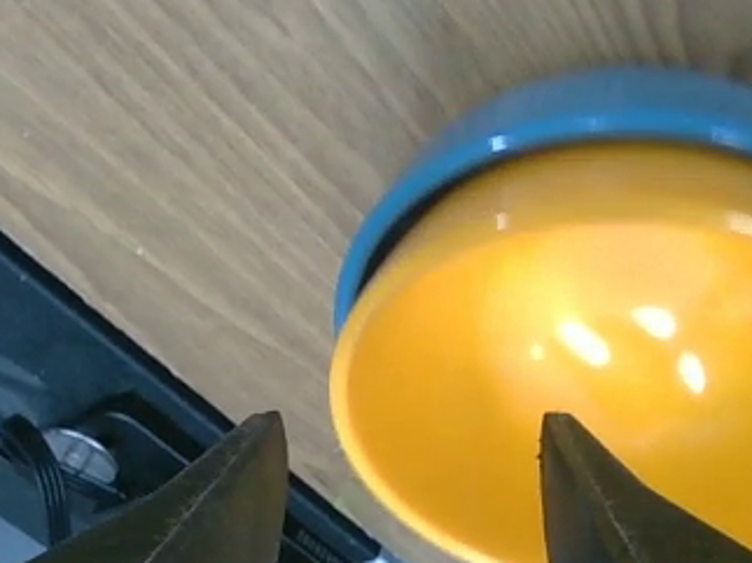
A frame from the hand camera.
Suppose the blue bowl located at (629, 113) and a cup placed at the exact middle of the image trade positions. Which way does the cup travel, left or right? right
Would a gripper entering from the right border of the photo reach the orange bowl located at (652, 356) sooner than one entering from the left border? yes
